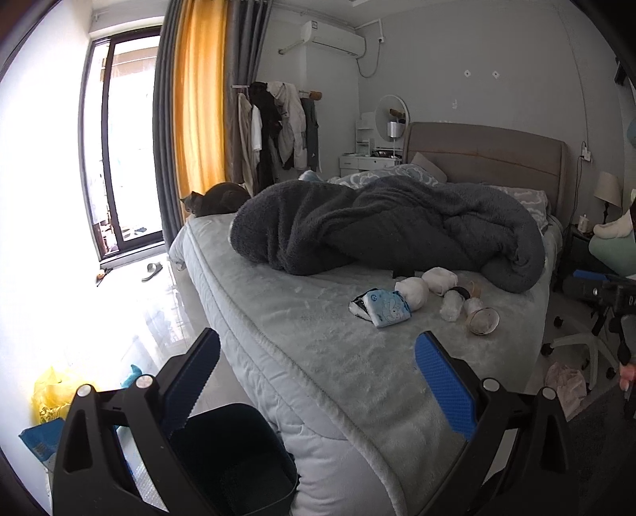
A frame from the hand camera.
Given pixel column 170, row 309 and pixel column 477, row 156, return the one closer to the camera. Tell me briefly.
pixel column 170, row 309
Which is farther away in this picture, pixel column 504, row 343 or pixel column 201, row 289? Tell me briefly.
Pixel column 201, row 289 sits farther back.
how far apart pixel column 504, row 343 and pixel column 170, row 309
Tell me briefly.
Just about 138.9 cm.
